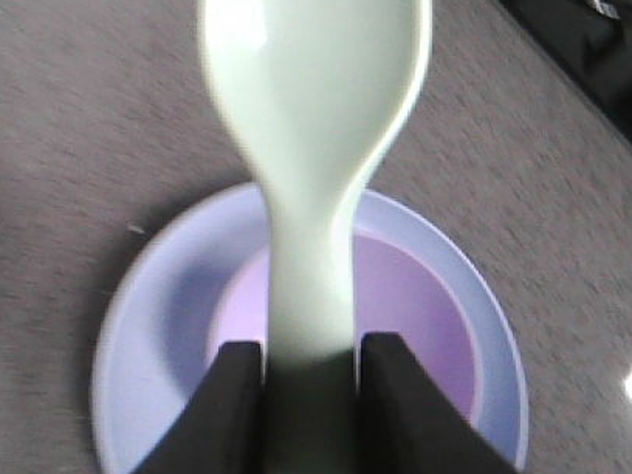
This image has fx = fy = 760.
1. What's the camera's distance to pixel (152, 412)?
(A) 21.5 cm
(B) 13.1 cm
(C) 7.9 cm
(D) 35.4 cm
D
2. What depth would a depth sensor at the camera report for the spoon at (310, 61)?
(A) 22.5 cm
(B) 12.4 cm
B
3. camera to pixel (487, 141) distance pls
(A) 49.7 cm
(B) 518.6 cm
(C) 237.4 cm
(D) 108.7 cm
A
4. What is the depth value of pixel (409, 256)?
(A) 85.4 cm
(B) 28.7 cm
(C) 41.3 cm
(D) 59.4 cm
C
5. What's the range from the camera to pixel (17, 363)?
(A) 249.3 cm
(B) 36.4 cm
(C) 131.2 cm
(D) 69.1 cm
B
